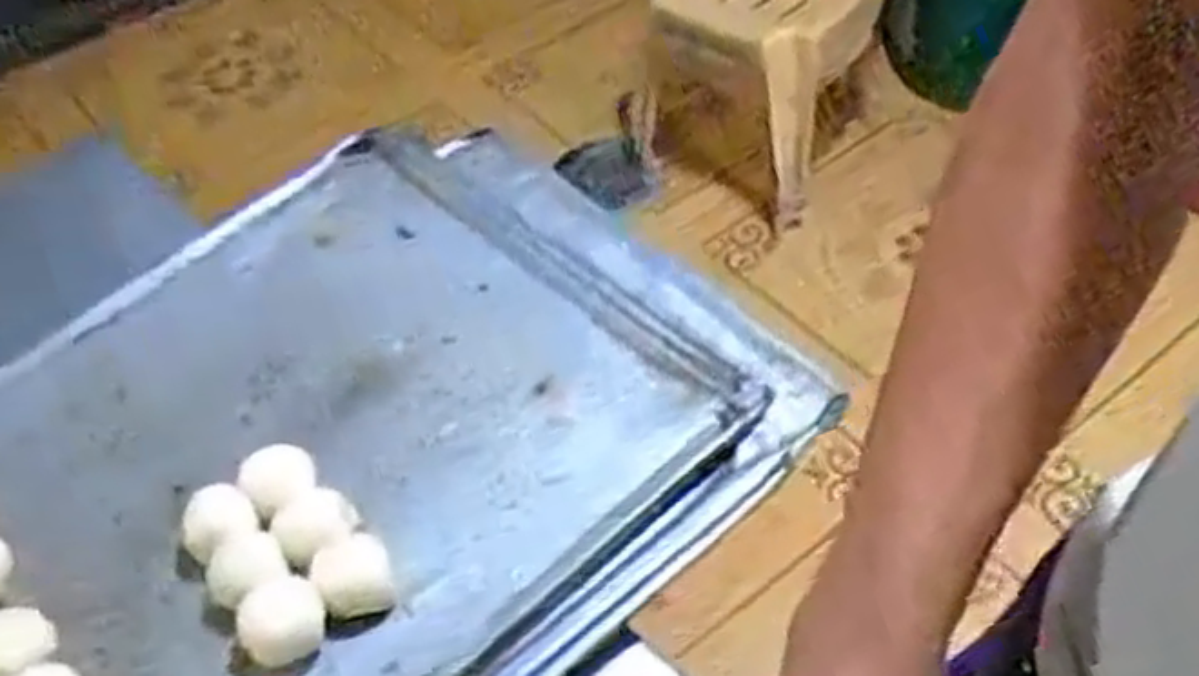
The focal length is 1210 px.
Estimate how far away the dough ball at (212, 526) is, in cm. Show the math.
Opposite edges: (182, 545), (250, 499)
True size ≈ 4.0 cm
Size in pixels = √((250 - 182)² + (545 - 499)²) = 82 px
Distance from the camera = focal length · true size / size in pixels = 1210 · 4.0 / 82 = 59.0 cm
